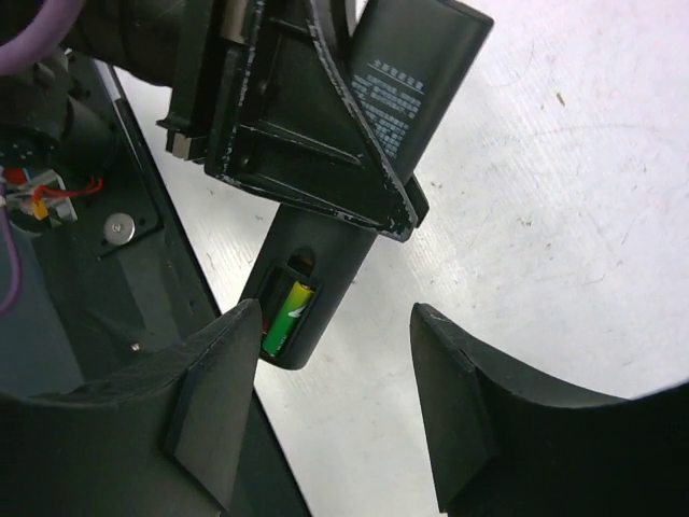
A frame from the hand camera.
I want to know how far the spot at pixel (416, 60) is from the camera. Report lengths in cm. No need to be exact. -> That's 15 cm.
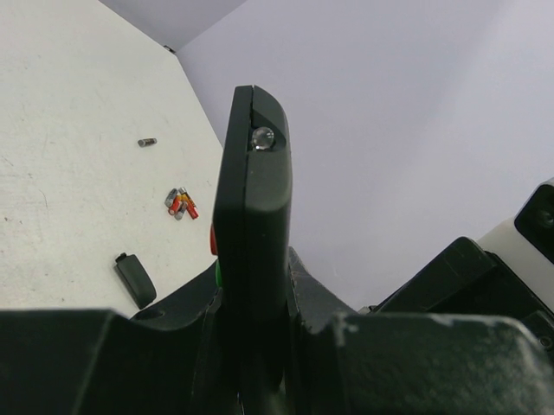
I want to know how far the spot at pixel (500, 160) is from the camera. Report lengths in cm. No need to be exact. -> That's 74 cm.
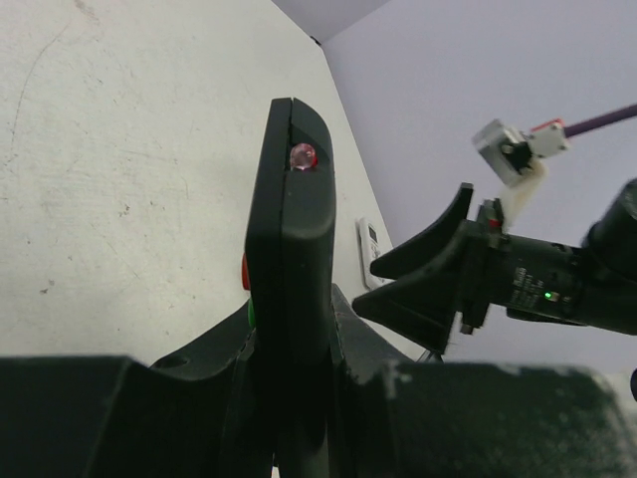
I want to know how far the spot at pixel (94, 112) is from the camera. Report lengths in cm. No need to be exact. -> That's 28 cm.
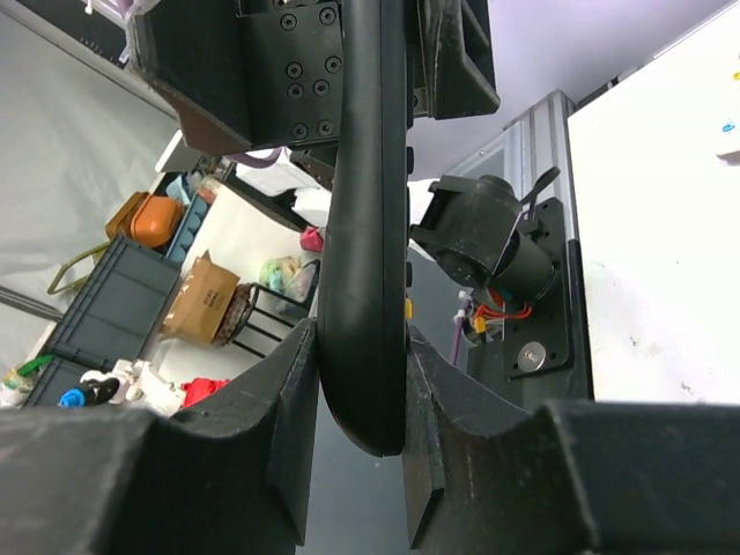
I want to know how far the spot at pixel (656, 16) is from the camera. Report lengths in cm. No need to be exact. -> That's 50 cm.
